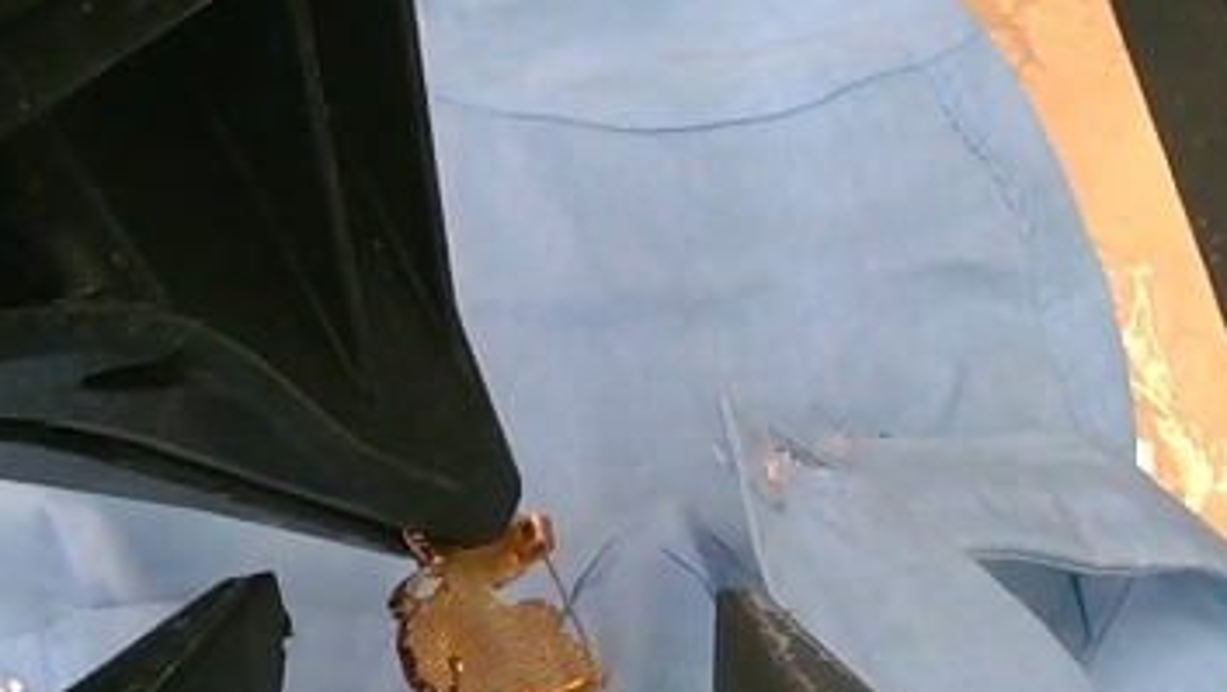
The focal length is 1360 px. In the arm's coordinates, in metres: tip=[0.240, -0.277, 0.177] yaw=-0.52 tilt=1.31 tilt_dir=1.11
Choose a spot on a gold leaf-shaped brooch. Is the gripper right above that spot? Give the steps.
Gold leaf-shaped brooch: pixel (502, 669)
Where the gripper would land: (493, 617)
Offset right in the image: about -0.003 m
Offset up in the image: about -0.003 m
Image right, in the arm's axes = (cos(yaw), sin(yaw)) = (cos(-0.52), sin(-0.52)) = (0.868, -0.497)
Image up, in the arm's axes = (-sin(yaw), cos(yaw)) = (0.497, 0.868)
Move = offset right * image right + offset up * image up = -0.003 * (0.868, -0.497) + (-0.003) * (0.497, 0.868) = (-0.004, -0.001) m
Goal = tip + move = (0.240, -0.277) + (-0.004, -0.001) = (0.236, -0.278) m
Length of the move = sqrt((-0.004)^2 + (-0.001)^2) = 0.004 m
Lined up (within 0.02 m)? 0.004 < 0.02, so yes
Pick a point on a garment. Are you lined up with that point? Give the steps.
Garment: pixel (780, 279)
Where the gripper would land: (493, 617)
Offset right in the image: about 0.028 m
Offset up in the image: about 0.131 m
Image right, in the arm's axes = (cos(yaw), sin(yaw)) = (cos(-0.52), sin(-0.52)) = (0.868, -0.497)
Image up, in the arm's axes = (-sin(yaw), cos(yaw)) = (0.497, 0.868)
Move = offset right * image right + offset up * image up = 0.028 * (0.868, -0.497) + 0.131 * (0.497, 0.868) = (0.089, 0.100) m
Goal = tip + move = (0.240, -0.277) + (0.089, 0.100) = (0.329, -0.177) m
Length of the move = sqrt(0.089^2 + 0.100^2) = 0.134 m
Lined up (within 0.02 m)? 0.134 >= 0.02, so no
